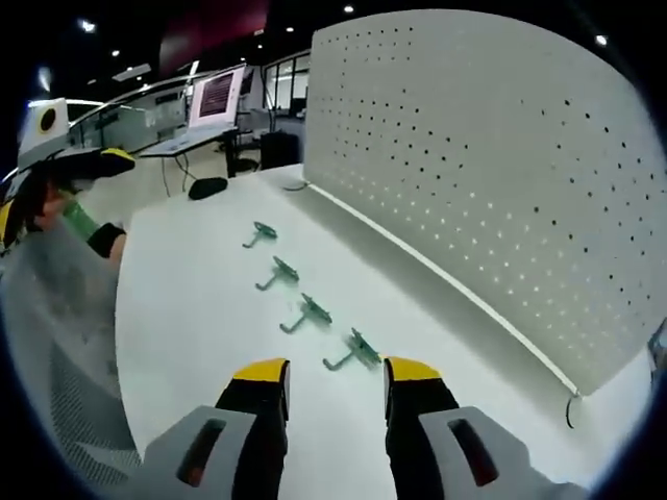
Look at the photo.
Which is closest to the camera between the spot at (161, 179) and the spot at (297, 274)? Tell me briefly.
The spot at (297, 274), I think.
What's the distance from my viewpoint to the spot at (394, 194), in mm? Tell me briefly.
Somewhere near 311 millimetres.
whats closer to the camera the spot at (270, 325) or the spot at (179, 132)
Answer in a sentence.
It's the spot at (270, 325).
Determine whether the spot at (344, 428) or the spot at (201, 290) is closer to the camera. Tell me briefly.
Going with the spot at (344, 428).
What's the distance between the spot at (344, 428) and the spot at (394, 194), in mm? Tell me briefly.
roughly 300 millimetres
